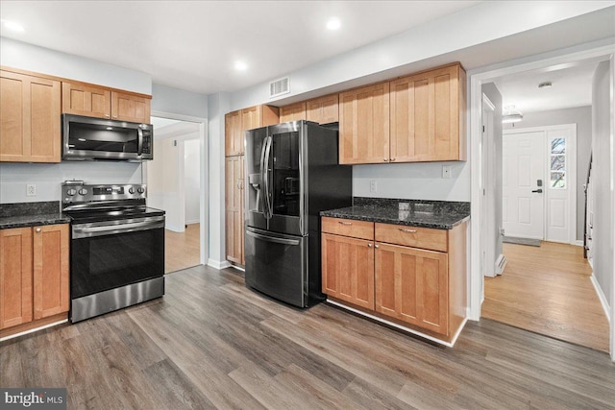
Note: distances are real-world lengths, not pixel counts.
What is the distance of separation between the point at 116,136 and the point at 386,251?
2.97m

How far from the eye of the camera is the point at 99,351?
2307 mm

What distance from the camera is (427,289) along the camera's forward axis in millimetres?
2395

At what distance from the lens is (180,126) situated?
6.44 m

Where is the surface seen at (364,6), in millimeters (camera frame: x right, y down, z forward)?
(420, -1461, 2248)

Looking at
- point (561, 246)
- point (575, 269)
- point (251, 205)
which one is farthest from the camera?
point (561, 246)

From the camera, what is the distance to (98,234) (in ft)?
9.25

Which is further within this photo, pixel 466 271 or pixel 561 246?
pixel 561 246

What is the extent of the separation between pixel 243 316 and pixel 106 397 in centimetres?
125

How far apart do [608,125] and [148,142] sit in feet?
15.3

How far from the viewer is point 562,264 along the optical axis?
4.47 meters

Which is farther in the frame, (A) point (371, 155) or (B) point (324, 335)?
(A) point (371, 155)

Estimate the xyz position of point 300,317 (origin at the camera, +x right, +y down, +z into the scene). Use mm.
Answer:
(-68, 1063, 2895)

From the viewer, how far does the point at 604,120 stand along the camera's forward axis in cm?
304

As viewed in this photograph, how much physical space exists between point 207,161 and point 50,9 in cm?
250

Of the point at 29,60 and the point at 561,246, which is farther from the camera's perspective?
the point at 561,246

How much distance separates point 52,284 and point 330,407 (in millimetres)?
2557

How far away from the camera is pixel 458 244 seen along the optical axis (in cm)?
256

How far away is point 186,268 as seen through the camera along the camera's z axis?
449 cm

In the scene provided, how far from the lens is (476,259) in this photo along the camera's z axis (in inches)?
111

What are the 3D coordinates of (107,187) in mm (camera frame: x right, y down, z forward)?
(-2226, -192, 3400)

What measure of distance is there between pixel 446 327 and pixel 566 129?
19.0ft

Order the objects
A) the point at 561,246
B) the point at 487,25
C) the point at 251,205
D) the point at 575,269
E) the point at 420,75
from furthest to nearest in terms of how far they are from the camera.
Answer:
the point at 561,246
the point at 575,269
the point at 251,205
the point at 420,75
the point at 487,25
